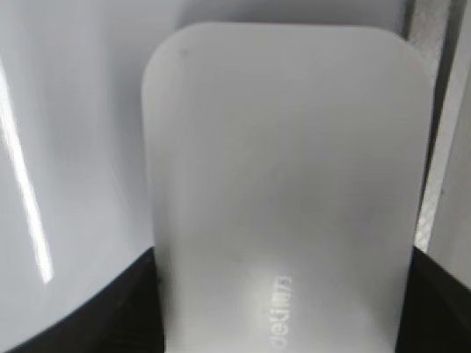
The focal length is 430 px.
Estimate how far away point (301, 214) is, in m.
0.098
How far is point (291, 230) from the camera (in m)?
0.099
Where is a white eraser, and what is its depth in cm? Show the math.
Location: (281, 165)
Opposite edges: (154, 216), (416, 216)
Apparent size = 416 − 154 = 262 px
Physical size ≈ 6.0 cm
Depth = focal length × physical size ÷ apparent size = 430 × 6.0 ÷ 262 = 9.8 cm
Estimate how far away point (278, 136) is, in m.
0.093
